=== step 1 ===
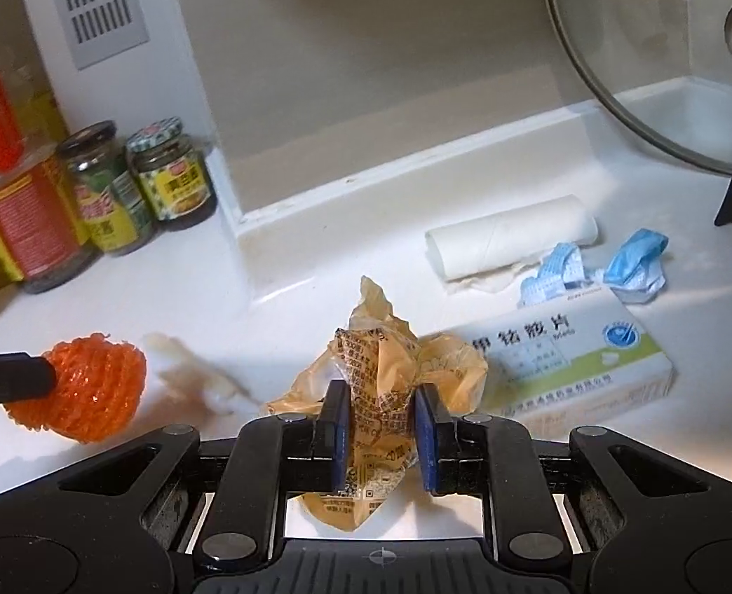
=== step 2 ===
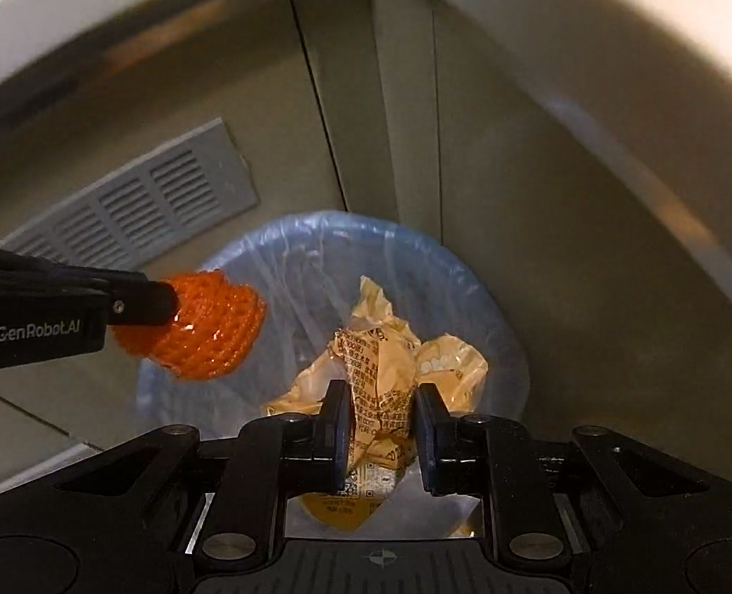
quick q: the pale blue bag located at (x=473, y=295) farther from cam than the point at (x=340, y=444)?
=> Yes.
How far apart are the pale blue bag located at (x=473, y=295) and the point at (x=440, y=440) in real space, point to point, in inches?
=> About 9.2 inches.
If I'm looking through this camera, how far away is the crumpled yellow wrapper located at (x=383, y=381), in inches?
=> About 5.6 inches.
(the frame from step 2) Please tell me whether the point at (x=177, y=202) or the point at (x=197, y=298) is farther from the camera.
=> The point at (x=177, y=202).
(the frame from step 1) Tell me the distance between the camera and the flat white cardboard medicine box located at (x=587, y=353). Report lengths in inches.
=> About 9.2 inches.
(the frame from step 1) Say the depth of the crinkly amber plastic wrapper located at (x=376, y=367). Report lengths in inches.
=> About 5.7 inches.
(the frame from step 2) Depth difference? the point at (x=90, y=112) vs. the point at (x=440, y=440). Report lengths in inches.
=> About 5.6 inches.
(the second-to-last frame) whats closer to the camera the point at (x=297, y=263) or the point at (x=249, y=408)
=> The point at (x=249, y=408).
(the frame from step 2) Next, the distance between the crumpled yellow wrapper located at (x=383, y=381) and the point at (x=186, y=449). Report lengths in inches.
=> About 2.7 inches.
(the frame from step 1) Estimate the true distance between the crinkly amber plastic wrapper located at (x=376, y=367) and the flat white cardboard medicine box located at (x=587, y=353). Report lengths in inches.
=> About 5.3 inches.
